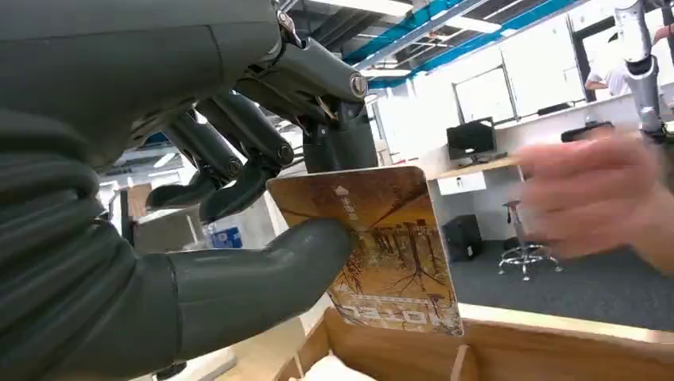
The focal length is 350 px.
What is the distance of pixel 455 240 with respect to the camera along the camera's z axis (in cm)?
281.0

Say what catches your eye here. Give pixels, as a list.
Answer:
- card (377, 247)
